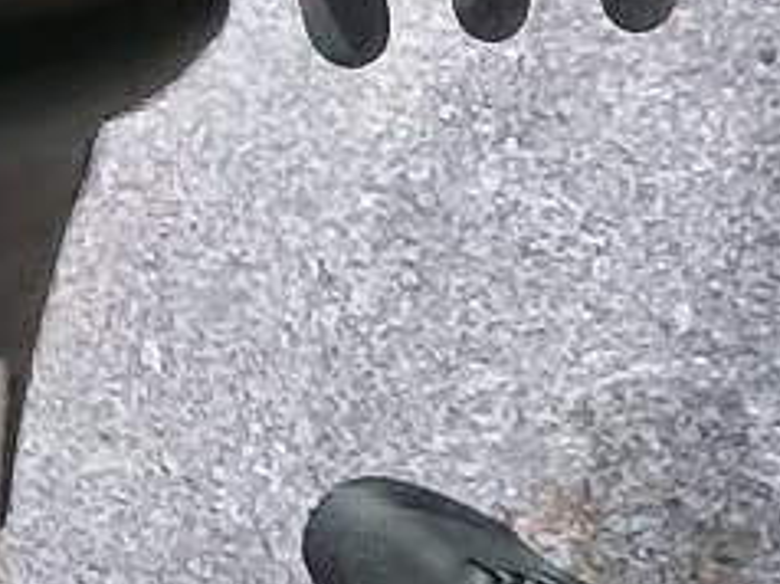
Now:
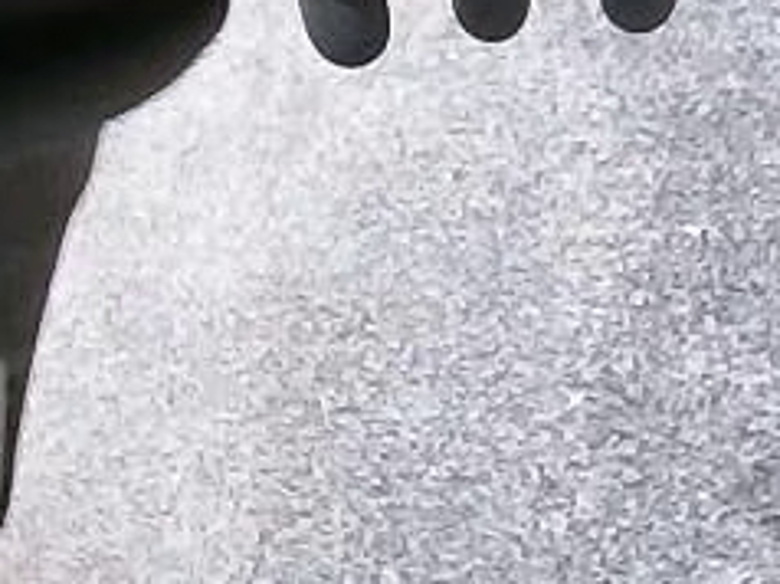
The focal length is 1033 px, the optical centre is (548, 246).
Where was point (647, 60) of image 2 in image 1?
out of view
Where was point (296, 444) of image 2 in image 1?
hidden
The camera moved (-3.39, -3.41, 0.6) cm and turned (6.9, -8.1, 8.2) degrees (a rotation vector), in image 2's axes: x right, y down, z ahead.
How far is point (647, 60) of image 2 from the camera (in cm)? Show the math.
Match in image 1: out of view, so can't triangulate
Estimated depth ≈ 65.5 cm
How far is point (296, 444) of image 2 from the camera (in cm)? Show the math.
Match in image 1: hidden, so can't triangulate
Estimated depth ≈ 61.7 cm
